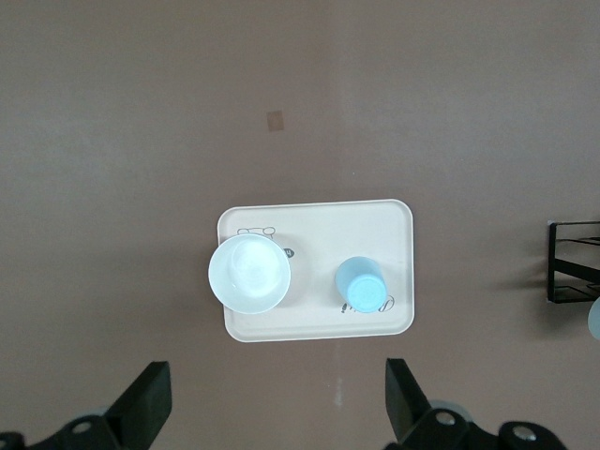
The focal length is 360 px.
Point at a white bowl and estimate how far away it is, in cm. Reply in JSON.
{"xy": [250, 273], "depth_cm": 56.8}
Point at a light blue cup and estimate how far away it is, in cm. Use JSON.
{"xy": [360, 282], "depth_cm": 49.6}
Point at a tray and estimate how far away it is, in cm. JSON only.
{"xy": [319, 219], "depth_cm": 57.3}
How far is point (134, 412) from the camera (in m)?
0.118
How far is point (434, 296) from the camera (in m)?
0.591
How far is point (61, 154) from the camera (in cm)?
56.1
